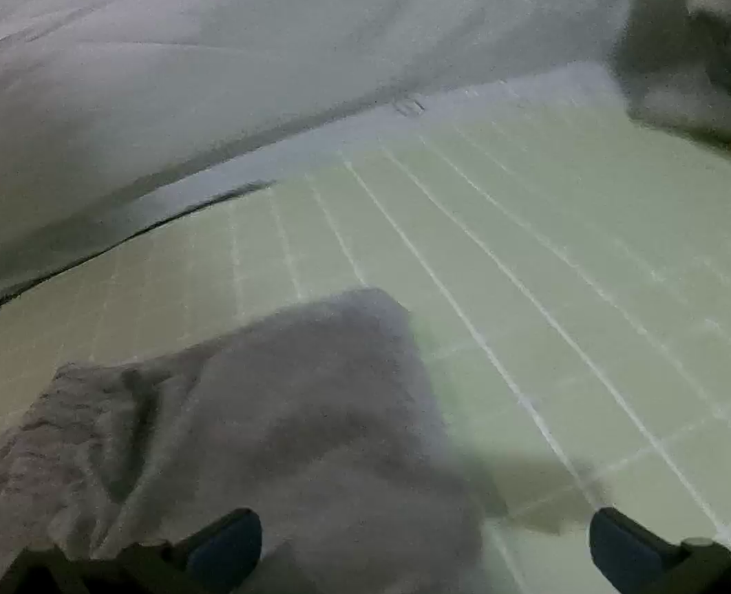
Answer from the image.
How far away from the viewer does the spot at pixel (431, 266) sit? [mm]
Roughly 295 mm from the viewpoint.

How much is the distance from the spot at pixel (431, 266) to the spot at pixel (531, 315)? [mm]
It's about 74 mm.

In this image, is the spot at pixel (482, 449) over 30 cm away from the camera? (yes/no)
No

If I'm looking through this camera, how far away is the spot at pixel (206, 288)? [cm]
34.3 cm.

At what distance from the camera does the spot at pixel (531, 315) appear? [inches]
That's 9.5 in.

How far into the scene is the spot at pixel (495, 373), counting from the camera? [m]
Maybe 0.216 m.

